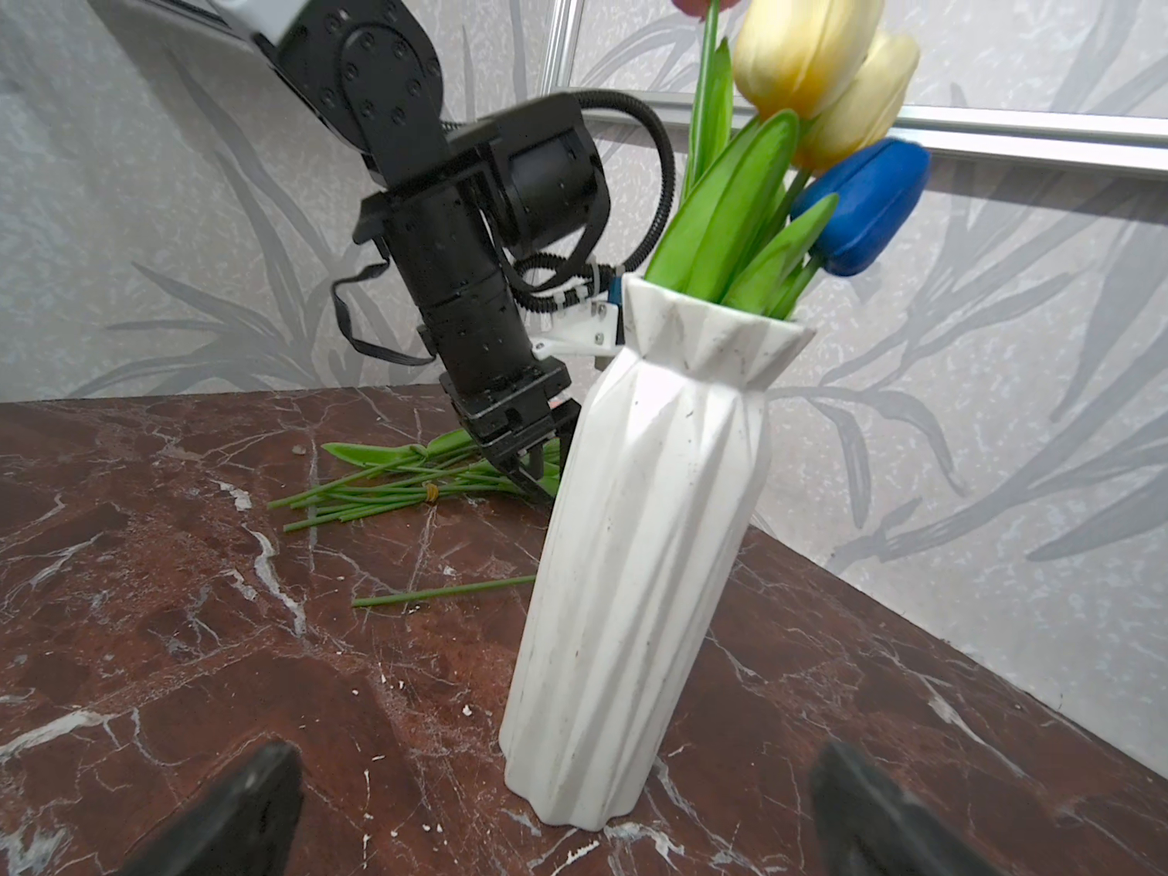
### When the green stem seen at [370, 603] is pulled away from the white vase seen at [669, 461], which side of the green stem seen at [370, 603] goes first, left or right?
left

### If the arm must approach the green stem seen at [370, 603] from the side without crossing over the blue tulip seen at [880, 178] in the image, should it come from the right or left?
left

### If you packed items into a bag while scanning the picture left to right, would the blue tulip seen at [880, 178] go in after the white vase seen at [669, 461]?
yes

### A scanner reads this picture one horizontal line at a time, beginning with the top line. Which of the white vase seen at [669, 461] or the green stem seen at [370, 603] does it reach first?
the white vase

